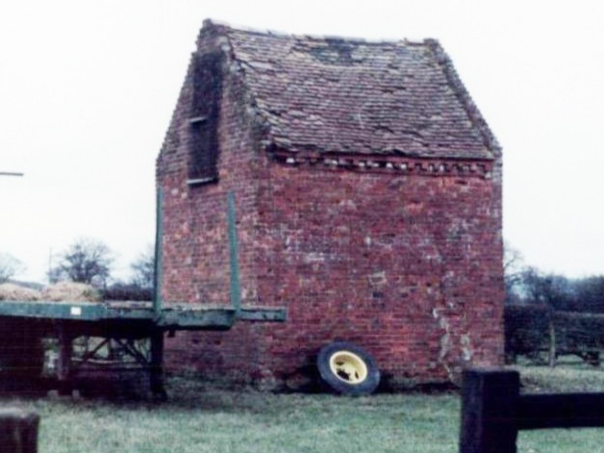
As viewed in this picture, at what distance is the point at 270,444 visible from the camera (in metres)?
11.6

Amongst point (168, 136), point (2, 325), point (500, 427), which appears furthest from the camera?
point (168, 136)

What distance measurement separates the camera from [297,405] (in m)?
16.3

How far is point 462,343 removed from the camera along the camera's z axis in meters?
20.1

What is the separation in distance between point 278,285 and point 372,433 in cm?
641

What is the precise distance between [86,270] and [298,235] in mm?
36607

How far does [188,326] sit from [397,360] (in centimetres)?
588

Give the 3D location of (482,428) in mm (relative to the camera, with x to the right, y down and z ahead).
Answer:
(656, 735, 4282)

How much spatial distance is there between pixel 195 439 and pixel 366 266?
8.03 metres

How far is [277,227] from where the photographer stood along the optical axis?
1910 cm

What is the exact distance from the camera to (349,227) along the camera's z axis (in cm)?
1951

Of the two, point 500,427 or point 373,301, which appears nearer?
point 500,427

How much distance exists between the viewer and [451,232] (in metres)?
20.1

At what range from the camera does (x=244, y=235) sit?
1923 centimetres

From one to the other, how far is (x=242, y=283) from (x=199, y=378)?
212cm

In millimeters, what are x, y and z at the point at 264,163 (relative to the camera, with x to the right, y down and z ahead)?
(-599, -1027, 19108)

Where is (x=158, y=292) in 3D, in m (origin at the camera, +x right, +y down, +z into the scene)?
(-1.70, 0.79, 13.98)

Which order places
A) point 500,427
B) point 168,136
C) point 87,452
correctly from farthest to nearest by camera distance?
point 168,136, point 87,452, point 500,427

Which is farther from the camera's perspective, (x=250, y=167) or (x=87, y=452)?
(x=250, y=167)

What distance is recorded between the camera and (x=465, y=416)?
4.36m

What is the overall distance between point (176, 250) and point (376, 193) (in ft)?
13.6

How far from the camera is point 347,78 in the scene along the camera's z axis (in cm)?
2116

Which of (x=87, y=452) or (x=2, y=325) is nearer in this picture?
(x=87, y=452)
